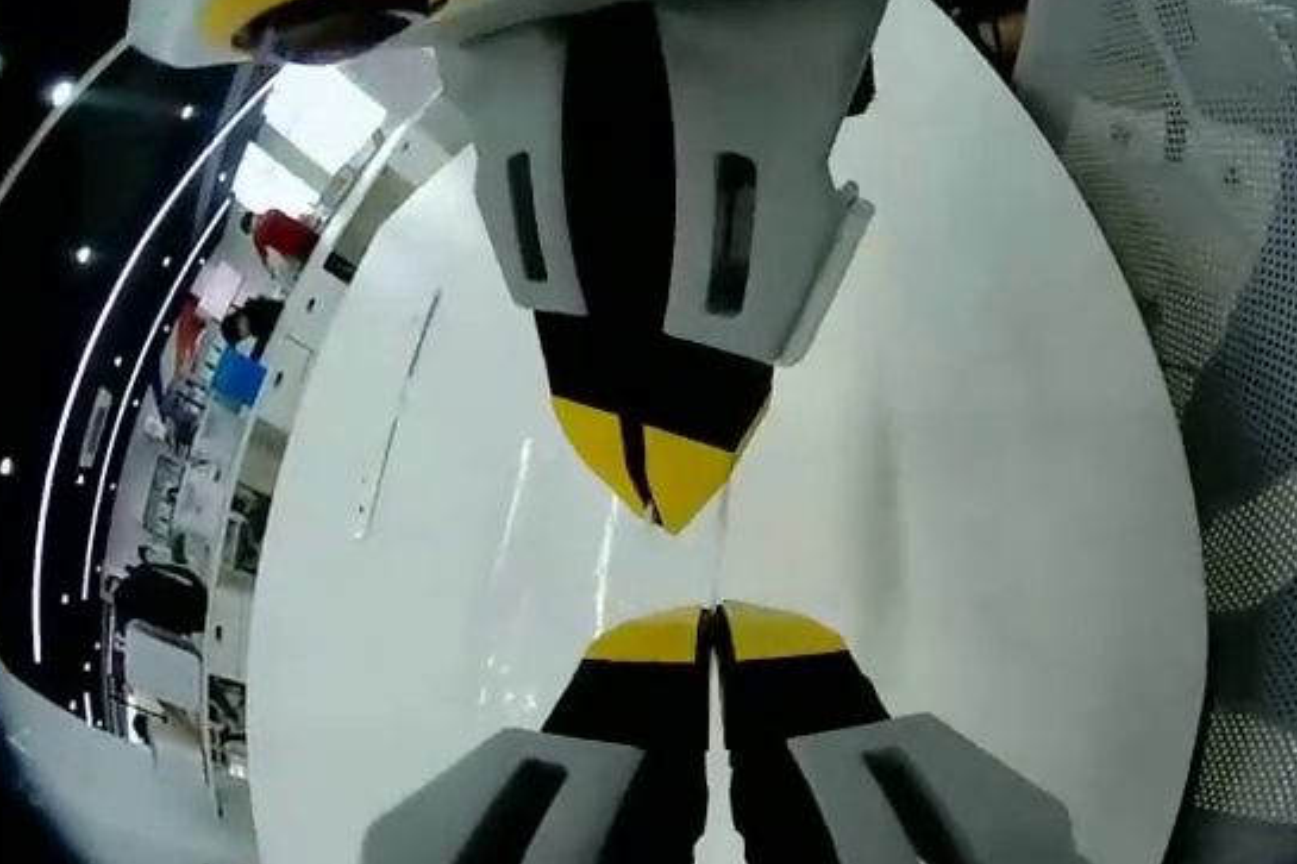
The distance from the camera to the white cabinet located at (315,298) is 202 centimeters.
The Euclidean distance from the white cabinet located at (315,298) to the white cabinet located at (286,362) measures 40 centimeters.
